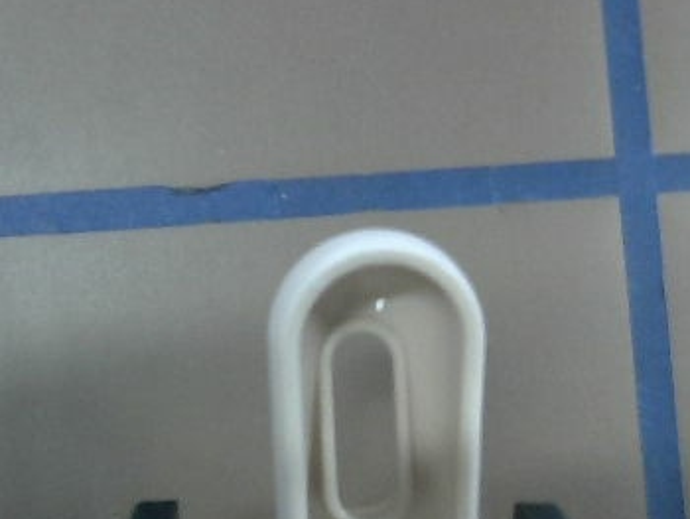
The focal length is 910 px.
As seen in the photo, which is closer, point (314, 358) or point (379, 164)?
point (314, 358)

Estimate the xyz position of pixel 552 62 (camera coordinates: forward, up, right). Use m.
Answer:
(0.231, 0.048, 0.050)

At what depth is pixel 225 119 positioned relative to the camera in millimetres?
219

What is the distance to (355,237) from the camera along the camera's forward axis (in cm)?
20.9

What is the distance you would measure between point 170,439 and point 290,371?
0.036 m

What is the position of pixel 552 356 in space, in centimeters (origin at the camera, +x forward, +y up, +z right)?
(22.2, -2.3, 5.0)

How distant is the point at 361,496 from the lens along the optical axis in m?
0.212

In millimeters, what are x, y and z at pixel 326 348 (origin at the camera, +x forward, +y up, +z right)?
(203, -20, -4)

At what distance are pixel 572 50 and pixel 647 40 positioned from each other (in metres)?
0.019

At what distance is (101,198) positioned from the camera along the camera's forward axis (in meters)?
0.213

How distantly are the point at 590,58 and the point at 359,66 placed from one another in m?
0.057

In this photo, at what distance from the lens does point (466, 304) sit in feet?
0.666

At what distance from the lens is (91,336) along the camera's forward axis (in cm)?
20.9

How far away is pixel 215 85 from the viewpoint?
220mm

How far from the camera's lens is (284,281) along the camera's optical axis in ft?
0.701

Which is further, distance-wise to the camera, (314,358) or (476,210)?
(476,210)

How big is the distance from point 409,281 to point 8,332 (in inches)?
3.66

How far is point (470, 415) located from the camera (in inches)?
8.12

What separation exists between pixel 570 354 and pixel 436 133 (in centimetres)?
6.2

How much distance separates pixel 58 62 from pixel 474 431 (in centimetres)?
13.0
